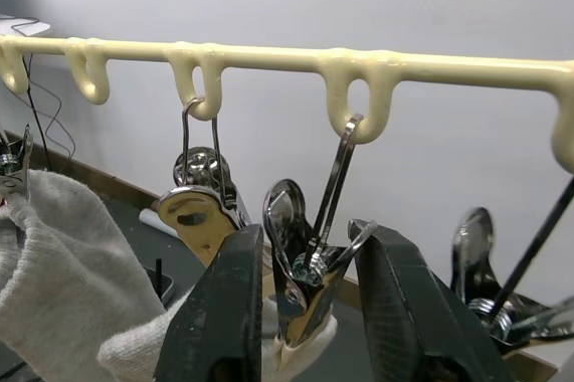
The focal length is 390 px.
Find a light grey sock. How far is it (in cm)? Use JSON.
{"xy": [67, 284], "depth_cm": 17.0}
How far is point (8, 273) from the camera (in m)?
0.154
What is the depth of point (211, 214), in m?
0.138
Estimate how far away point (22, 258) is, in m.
0.152
